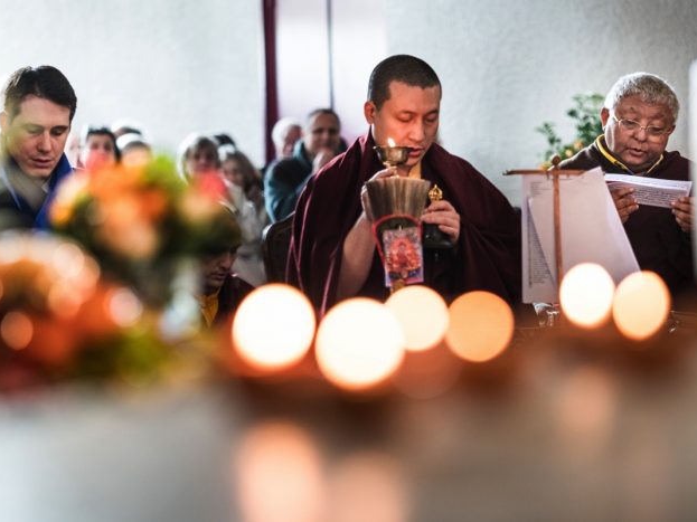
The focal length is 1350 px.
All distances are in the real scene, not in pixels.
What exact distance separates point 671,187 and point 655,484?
81.4 inches

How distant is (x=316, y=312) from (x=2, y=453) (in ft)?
6.30

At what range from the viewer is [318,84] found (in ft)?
32.6

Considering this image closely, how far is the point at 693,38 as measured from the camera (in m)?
6.36

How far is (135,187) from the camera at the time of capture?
1358mm

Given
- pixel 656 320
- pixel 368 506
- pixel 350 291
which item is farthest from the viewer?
pixel 350 291

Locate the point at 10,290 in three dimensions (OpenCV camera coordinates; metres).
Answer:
(-0.31, 0.03, 1.24)

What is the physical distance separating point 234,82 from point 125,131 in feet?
12.1

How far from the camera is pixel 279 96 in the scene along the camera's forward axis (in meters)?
10.2

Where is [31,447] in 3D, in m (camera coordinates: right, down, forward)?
(-0.26, 0.15, 1.09)

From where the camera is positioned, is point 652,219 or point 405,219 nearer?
point 405,219

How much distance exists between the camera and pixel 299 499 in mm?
935

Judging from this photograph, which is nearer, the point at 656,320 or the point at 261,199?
the point at 656,320

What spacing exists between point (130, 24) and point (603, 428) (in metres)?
9.41

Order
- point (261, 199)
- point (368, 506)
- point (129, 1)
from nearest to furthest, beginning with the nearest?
point (368, 506), point (261, 199), point (129, 1)

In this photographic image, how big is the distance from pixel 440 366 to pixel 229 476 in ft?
2.24

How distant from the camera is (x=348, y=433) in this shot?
119 centimetres

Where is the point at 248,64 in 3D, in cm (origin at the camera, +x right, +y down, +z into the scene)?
(-76, -149, 1027)

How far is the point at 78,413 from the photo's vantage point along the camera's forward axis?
1.20 meters

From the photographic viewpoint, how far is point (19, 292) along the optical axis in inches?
48.4

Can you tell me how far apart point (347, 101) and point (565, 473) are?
881 cm

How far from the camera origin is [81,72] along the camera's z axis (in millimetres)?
10159

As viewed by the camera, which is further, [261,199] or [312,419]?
[261,199]
